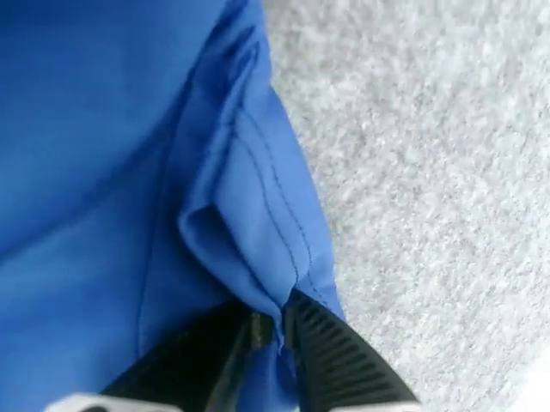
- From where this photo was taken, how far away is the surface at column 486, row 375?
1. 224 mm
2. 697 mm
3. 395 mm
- 1. 224 mm
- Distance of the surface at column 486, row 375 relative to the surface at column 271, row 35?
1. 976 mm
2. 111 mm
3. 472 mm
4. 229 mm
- 4. 229 mm
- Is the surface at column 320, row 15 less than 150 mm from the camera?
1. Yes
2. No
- 1. Yes
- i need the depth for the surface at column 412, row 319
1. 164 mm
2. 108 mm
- 1. 164 mm
